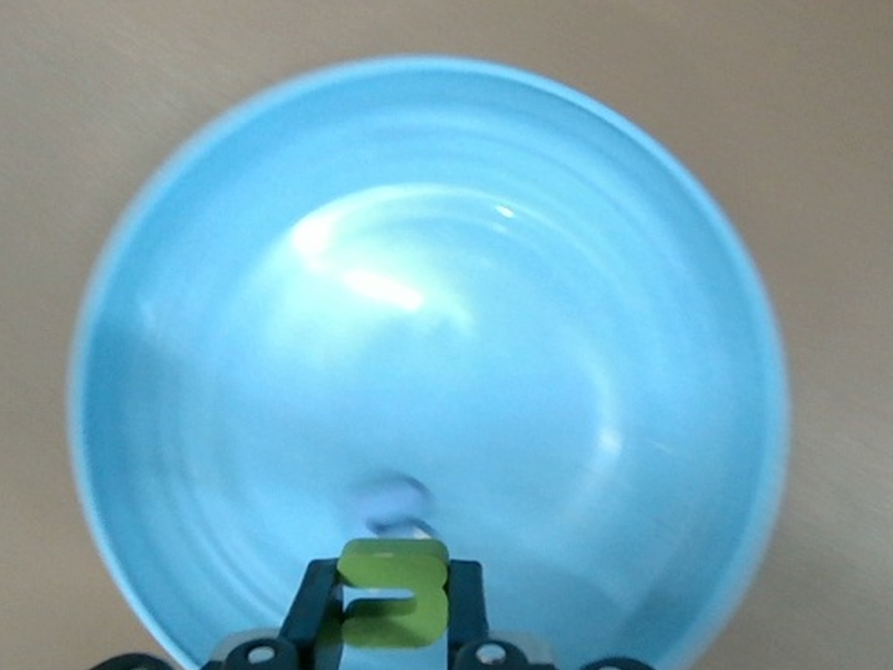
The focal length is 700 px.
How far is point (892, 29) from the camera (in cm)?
21.1
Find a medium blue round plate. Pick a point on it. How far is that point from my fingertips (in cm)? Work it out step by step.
Where the fingertips would meet: pixel (392, 628), depth ~ 16.4 cm
Medium blue round plate: pixel (214, 283), depth ~ 21.3 cm
Ahead = object depth - fingertip depth = 21.3 - 16.4 = 4.9 cm
Right of the fingertips ~ -5.7 cm
Down from the fingertips ~ -8.6 cm
Distance = sqrt(ahead**2 + right**2 + down**2) = sqrt(4.9**2 + (-5.7)**2 + (-8.6)**2) = 11.4 cm
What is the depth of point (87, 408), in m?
0.199
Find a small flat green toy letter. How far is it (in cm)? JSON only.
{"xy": [430, 605], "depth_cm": 14.8}
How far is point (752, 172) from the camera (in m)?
0.214
